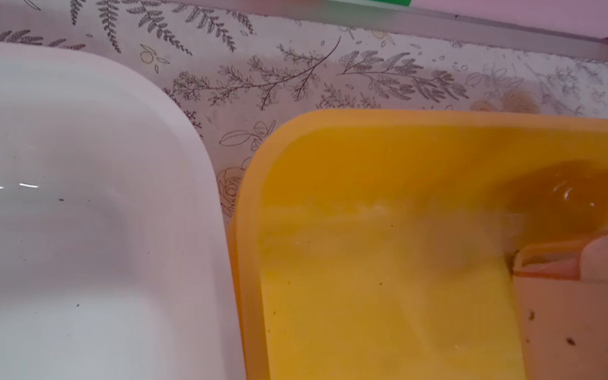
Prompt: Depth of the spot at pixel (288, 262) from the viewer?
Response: 0.210 m

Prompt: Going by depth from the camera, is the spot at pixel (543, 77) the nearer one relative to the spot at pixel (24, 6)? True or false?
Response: false

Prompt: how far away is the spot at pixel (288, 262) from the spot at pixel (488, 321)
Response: 0.137 m

